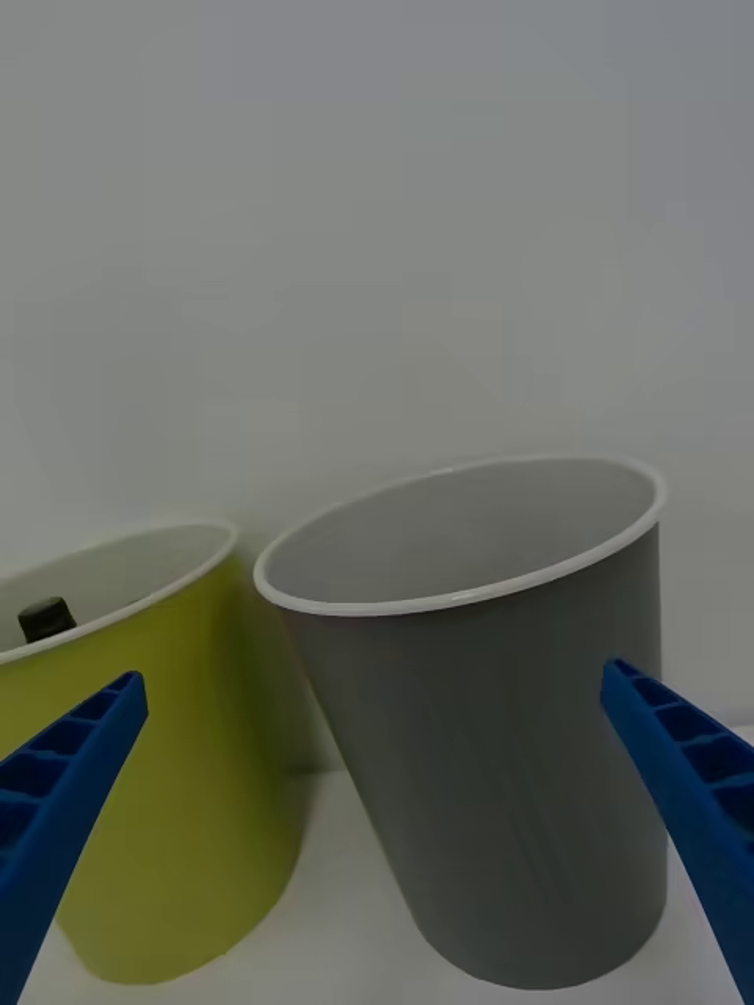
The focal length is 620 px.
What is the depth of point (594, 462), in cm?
35.2
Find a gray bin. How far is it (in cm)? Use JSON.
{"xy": [459, 661], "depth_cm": 23.3}
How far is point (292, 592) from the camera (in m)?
0.33
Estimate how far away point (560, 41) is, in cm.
32.4
